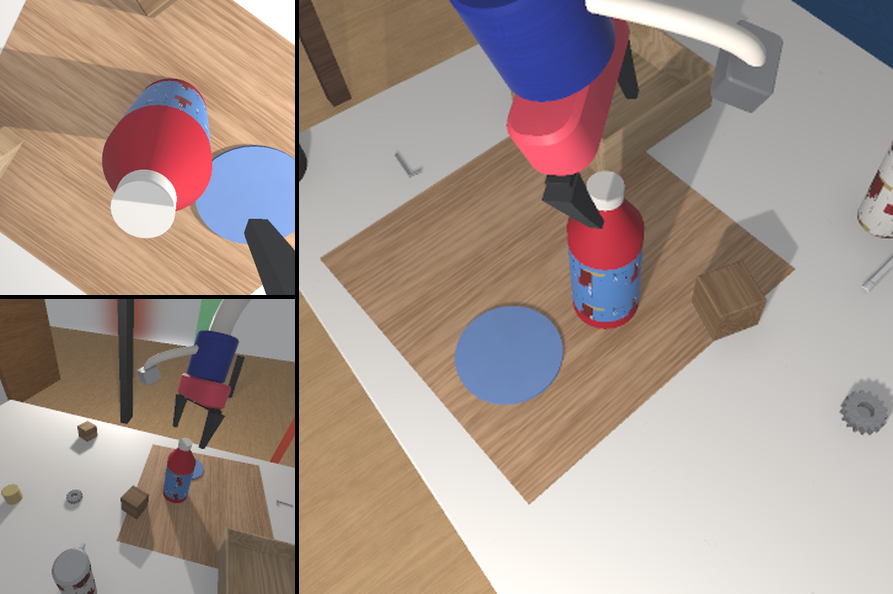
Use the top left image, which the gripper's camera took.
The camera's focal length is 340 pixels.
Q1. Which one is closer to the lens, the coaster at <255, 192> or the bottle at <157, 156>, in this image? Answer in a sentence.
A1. The bottle is closest.

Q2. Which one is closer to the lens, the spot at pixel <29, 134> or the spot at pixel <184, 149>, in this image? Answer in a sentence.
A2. The spot at pixel <184, 149> is closest.

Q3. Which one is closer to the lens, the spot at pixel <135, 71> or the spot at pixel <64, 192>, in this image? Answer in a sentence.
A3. The spot at pixel <135, 71> is closest.

